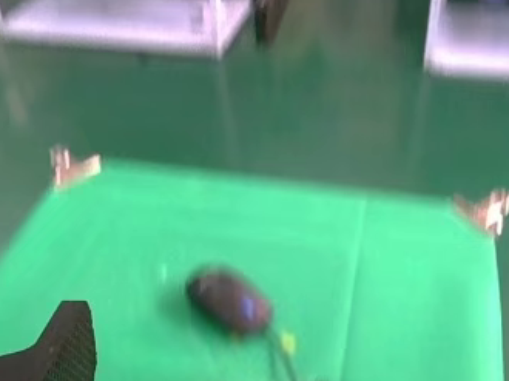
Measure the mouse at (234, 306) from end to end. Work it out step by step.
True span ≈ 8.9 cm
Edges: (198, 270), (259, 331)
Span in the image = √((259 - 198)² + (331 - 270)²) = 86 px
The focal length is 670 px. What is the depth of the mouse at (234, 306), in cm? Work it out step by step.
Depth = focal length · true span / span in the image = 670 · 8.9 / 86 = 69.3 cm
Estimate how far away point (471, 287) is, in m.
0.720
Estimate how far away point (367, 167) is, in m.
2.040
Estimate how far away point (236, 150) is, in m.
2.119
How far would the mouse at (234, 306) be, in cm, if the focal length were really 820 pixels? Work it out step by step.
Depth = focal length · true span / span in the image = 820 · 8.9 / 86 = 84.9 cm
